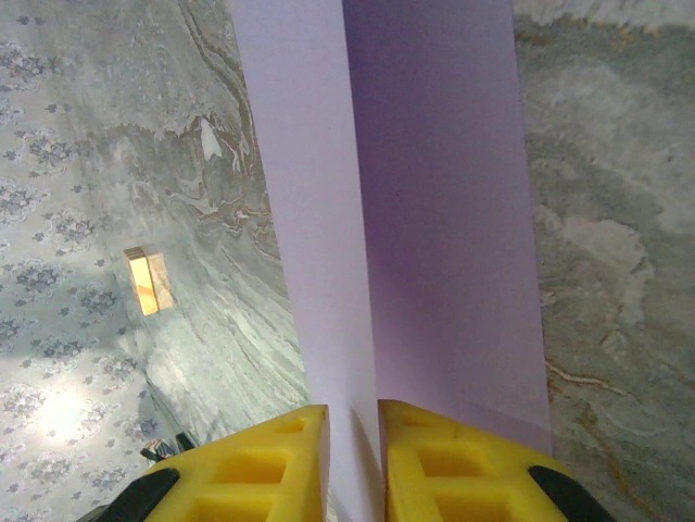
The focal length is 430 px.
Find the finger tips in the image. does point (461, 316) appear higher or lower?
In the image, point (461, 316) appears higher than the finger tips.
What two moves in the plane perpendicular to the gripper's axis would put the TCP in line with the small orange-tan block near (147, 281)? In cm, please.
Shift 19.0 centimetres left and 11.4 centimetres down.
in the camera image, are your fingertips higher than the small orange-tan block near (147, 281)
No.
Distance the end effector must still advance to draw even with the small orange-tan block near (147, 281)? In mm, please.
About 283 millimetres.
